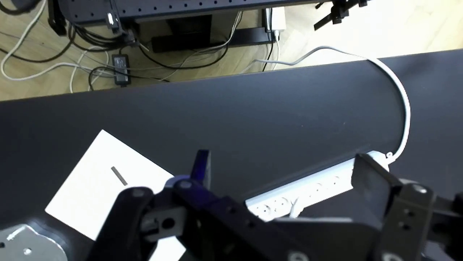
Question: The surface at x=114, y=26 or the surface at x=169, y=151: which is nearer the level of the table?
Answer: surface at x=169, y=151

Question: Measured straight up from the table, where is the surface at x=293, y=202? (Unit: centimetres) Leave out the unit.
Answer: 4.6

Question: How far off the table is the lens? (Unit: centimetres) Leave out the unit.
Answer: 57.9

